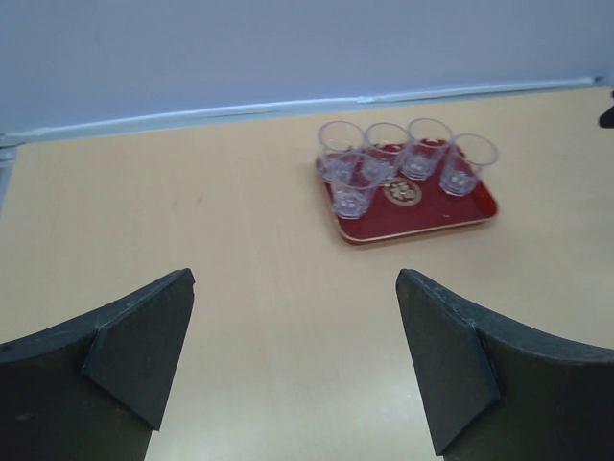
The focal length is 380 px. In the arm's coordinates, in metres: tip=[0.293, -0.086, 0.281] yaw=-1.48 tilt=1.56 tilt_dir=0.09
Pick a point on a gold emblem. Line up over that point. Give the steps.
Gold emblem: pixel (404, 192)
Going straight down, the gripper lands at: (285, 427)
Offset right in the image ≈ 0.162 m
Offset up in the image ≈ 0.311 m
Image right, in the arm's axes = (cos(yaw), sin(yaw)) = (cos(-1.48), sin(-1.48)) = (0.091, -0.996)
Image up, in the arm's axes = (-sin(yaw), cos(yaw)) = (0.996, 0.091)
Move = offset right × image right + offset up × image up = 0.162 × (0.091, -0.996) + 0.311 × (0.996, 0.091) = (0.324, -0.133) m
New position = tip + move = (0.293, -0.086) + (0.324, -0.133) = (0.617, -0.219) m
Length of the move = √(0.324² + (-0.133)²) = 0.350 m
Lined up already (within 0.02 m)? 0.350 ≥ 0.02, so no
